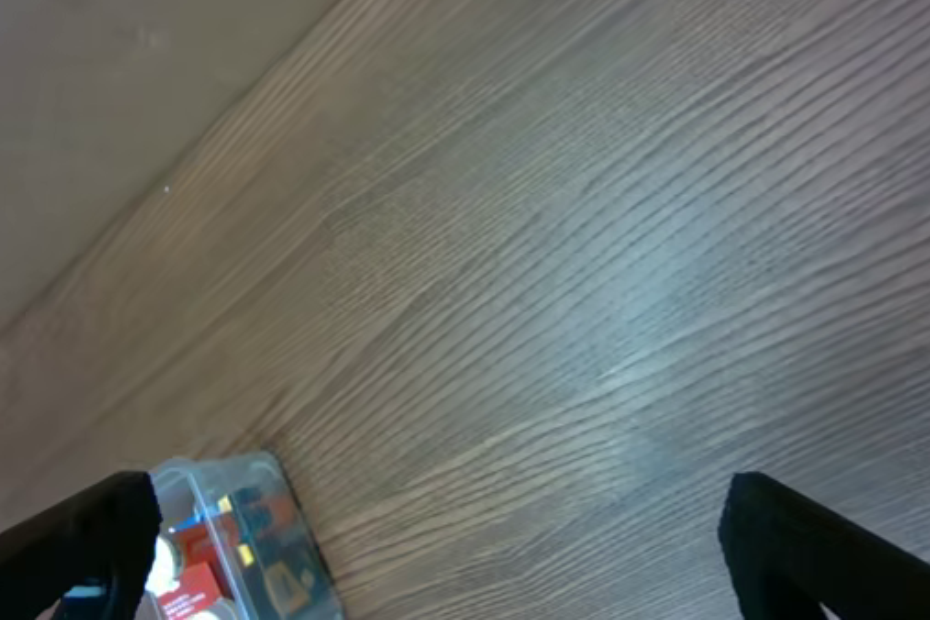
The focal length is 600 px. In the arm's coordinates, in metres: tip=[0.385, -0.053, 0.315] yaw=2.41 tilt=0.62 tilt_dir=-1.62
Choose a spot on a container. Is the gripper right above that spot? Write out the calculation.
Container: at (226, 468)
Where the gripper would land: (638, 357)
Offset right in the picture: about -0.300 m
Offset up in the picture: about -0.093 m
Picture right, in the arm's axes = (cos(yaw), sin(yaw)) = (cos(2.41), sin(2.41)) = (-0.744, 0.668)
Picture up, in the arm's axes = (-sin(yaw), cos(yaw)) = (-0.668, -0.744)
Move = offset right * picture right + offset up * picture up = -0.300 * (-0.744, 0.668) + (-0.093) * (-0.668, -0.744) = (0.285, -0.131) m
Target = tip + move = (0.385, -0.053) + (0.285, -0.131) = (0.670, -0.184) m
Length of the move = sqrt(0.285^2 + (-0.131)^2) = 0.314 m
Lined up (within 0.02 m)? 0.314 >= 0.02, so no
